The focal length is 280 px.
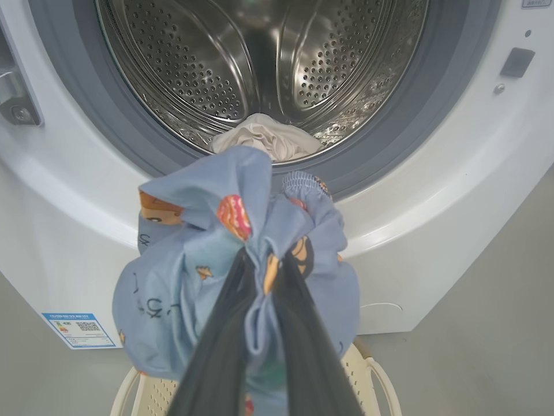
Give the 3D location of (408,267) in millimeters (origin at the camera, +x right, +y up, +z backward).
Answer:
(172, -77, -368)

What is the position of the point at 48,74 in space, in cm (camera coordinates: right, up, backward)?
(-15.7, 9.1, -18.1)

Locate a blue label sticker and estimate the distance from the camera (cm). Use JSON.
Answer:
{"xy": [78, 329], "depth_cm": 38.1}

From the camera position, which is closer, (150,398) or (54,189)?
(54,189)

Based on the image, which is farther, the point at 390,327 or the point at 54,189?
the point at 390,327

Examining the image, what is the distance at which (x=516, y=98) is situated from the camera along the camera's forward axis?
0.780 ft

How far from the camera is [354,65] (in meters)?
0.52

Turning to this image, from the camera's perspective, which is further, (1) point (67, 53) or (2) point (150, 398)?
(2) point (150, 398)

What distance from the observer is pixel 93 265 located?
29.4 centimetres

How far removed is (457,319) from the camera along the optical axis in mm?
544

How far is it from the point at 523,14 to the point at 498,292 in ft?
1.96

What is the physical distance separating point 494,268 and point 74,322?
0.83 metres

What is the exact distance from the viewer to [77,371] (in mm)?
421

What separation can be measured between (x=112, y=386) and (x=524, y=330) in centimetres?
73.9

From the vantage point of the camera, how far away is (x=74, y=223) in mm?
251

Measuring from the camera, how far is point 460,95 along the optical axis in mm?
235

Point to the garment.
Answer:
(191,278)

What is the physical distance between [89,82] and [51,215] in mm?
130

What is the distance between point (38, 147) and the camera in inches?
8.43
